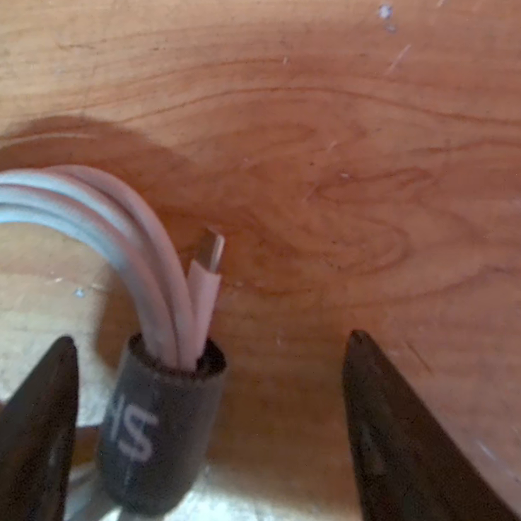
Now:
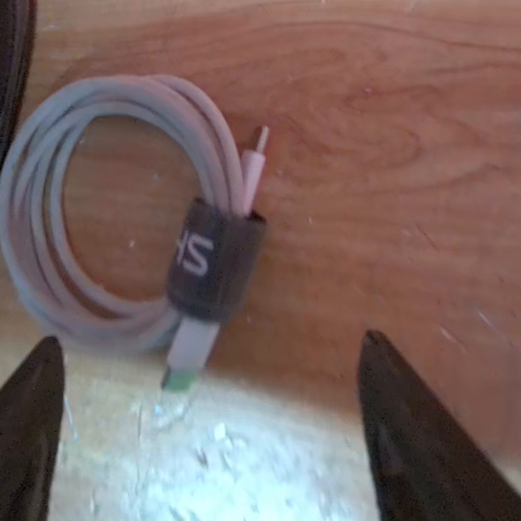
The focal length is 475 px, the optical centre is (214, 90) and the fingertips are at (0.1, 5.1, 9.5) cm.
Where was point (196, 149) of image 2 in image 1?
[129, 272]
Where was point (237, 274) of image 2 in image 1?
[189, 449]
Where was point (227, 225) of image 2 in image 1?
[175, 391]
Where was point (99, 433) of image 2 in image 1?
out of view
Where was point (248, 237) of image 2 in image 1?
[202, 399]
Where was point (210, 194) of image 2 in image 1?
[151, 336]
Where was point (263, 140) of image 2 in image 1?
[217, 254]
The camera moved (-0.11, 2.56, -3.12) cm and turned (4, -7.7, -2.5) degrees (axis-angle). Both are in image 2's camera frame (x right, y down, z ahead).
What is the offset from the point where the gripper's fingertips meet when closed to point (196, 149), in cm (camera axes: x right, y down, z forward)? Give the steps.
In image 1: (129, 272)
Lens distortion: small
Corrected for the turn = (129, 272) rotated by (-4, 7.7, 2.5) degrees = (184, 305)
Disparity in y = 305 - 149 = 156 px
Pixels from centre = 305 - 90 = 215 px
Depth = (focal length * move down - pixels from centre * move ahead) / disparity = (475 * 2.56 - 215 * (-3.12)) / 156 = (1216 - (-670.8)) / 156 = 1886.8 / 156 = 12.1 cm
Right of the camera = (x - centre x) * depth / focal length = (196 - 214) * 12.1 / 475 = -0.5 cm
Down from the camera = (y - centre y) * depth / focal length = (149 - 90) * 12.1 / 475 = 1.5 cm
Offset = (right, down, depth) - fingertips = (-0.5, 1.5, 12.1) - (0.1, 5.1, 9.5) = (-0.6, -3.6, 2.6) cm
Between the fingers? no
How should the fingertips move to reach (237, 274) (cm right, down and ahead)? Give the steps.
In image 1: (189, 449)
Lens distortion: small
Corrected for the turn = (189, 449) rotated by (-4, 7.7, 2.5) degrees = (236, 504)
Disparity in y = 504 - 274 = 230 px
Pixels from centre = 504 - 90 = 414 px
Depth = (focal length * move down - pixels from centre * move ahead) / disparity = (475 * 2.56 - 414 * (-3.12)) / 230 = (1216 - (-1291.68)) / 230 = 2507.68 / 230 = 10.9 cm
Right of the camera ≈ 0.5 cm
Down from the camera ≈ 4.0 cm
Offset = (right, down, depth) - fingertips = (0.5, 4.0, 10.9) - (0.1, 5.1, 9.5) = (0.4, -1.1, 1.4) cm
Between the fingers? no
